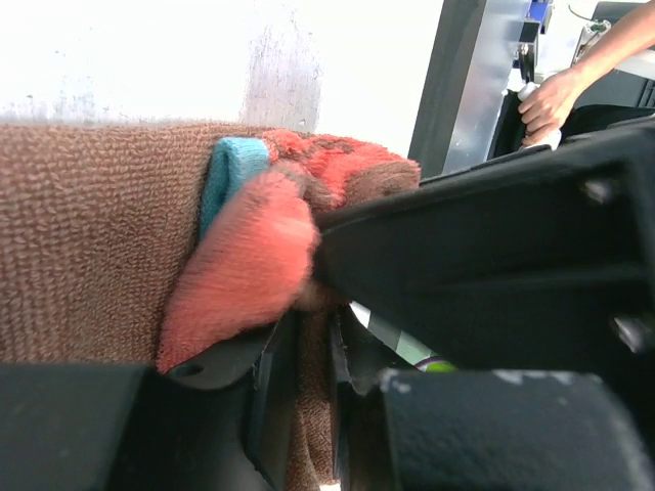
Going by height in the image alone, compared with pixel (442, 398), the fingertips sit higher.
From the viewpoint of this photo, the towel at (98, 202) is 77 mm away.
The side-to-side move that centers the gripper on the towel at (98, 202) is 39 mm left.
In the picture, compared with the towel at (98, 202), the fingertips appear lower.
